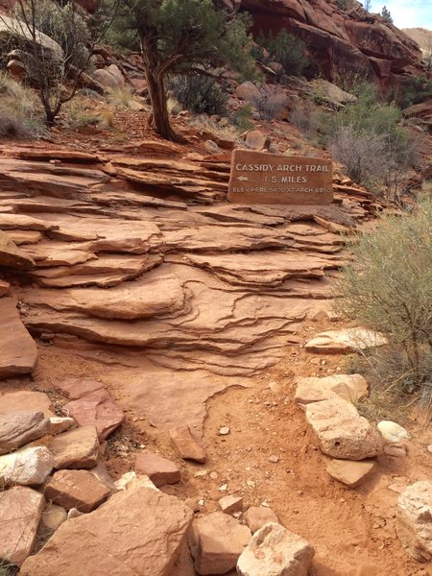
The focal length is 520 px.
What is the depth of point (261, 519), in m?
2.703
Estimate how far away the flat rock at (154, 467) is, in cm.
291.0
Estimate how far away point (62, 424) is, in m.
2.889
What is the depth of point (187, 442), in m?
3.245
